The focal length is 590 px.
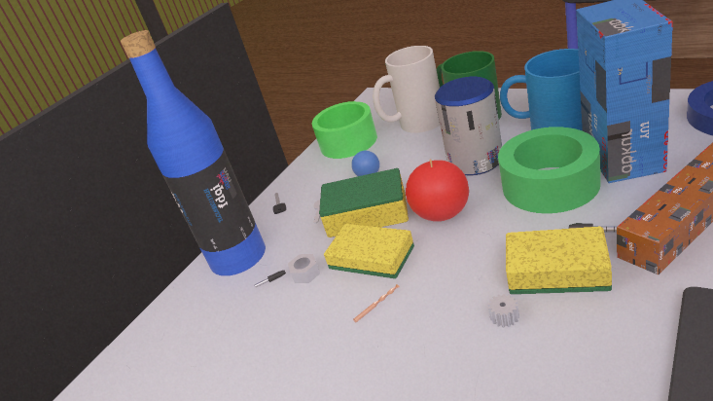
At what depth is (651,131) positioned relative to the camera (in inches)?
25.99

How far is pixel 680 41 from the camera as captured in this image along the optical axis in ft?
6.90

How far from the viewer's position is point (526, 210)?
0.69m

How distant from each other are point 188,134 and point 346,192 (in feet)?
0.70

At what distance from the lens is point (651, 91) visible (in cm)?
63.3

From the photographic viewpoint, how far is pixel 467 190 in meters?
0.69

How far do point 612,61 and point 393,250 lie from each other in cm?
30.0

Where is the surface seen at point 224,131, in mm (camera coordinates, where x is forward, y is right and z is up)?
(1183, -266, 138)

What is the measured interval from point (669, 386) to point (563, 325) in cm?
9.9

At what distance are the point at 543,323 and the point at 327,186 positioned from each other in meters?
0.33

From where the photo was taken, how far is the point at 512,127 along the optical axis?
855 mm

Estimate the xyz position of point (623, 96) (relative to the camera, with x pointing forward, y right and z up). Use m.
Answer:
(0.636, 0.283, 0.110)

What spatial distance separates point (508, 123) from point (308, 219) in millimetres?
324

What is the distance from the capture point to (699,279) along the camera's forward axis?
55.5 centimetres

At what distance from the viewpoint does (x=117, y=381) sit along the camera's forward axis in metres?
0.64

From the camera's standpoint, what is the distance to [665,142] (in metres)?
0.67

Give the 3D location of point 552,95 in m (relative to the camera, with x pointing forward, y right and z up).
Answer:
(0.758, 0.248, 0.133)

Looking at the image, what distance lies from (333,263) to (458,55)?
1.284 ft
